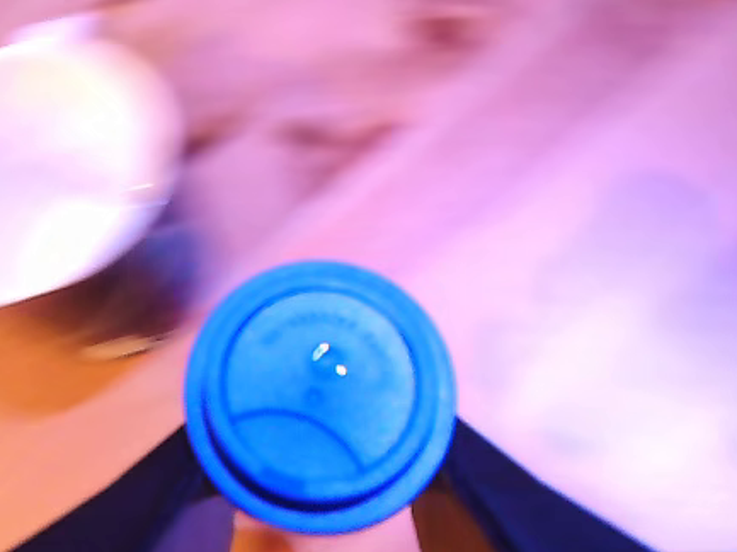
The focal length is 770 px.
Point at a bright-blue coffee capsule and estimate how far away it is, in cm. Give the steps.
Position in the image: (322, 387)
Opposite edges: (320, 261), (320, 532)
Apparent size = 532 - 261 = 271 px
True size ≈ 3.4 cm
Distance = focal length * true size / apparent size = 770 * 3.4 / 271 = 9.7 cm
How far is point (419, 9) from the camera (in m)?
0.304
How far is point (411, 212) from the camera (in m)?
0.270
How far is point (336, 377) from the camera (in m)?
0.098
